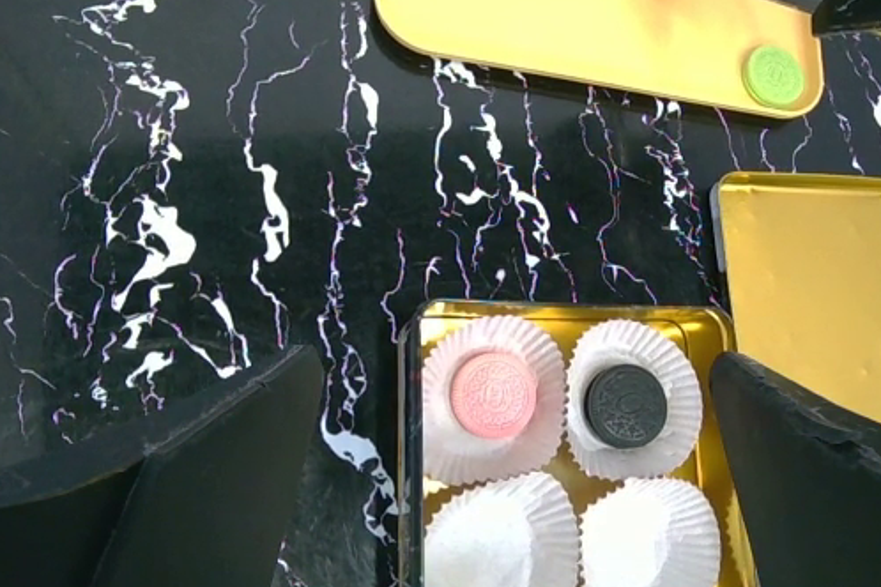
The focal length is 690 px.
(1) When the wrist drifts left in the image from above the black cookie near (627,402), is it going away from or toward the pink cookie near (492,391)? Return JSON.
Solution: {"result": "toward"}
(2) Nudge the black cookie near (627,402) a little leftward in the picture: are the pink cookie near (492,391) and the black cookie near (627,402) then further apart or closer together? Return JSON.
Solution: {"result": "closer together"}
